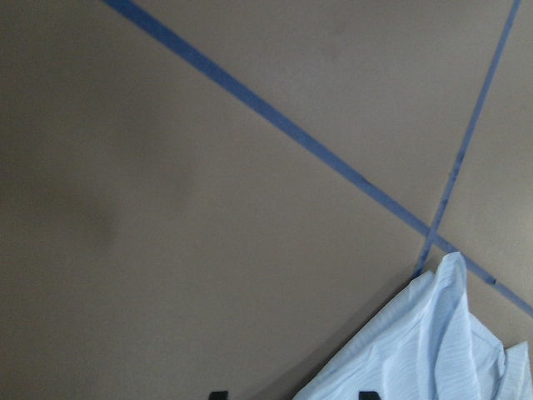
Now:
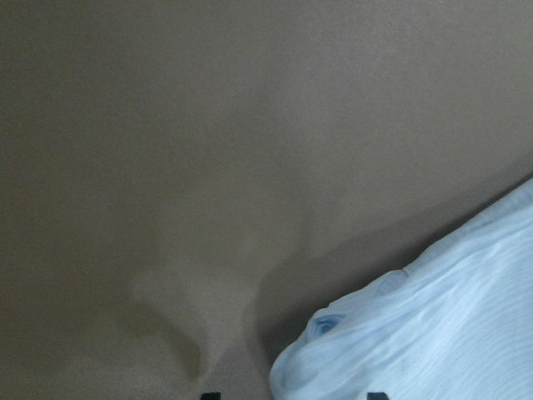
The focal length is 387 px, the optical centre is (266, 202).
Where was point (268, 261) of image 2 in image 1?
out of view
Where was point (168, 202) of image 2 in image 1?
out of view
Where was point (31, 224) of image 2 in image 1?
out of view
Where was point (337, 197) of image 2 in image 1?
[226, 387]
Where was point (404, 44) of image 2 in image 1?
[258, 279]
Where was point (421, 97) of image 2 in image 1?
[275, 306]
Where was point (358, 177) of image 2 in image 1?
[238, 370]
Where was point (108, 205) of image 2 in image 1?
out of view
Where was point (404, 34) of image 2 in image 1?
[257, 274]
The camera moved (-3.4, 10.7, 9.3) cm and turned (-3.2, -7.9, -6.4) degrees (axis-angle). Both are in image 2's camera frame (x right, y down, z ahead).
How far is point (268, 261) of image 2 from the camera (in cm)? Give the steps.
In image 1: out of view, so can't triangulate
Depth by eye: about 16.0 cm
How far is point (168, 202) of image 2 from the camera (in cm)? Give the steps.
In image 1: out of view, so can't triangulate
Depth by eye: about 14.0 cm
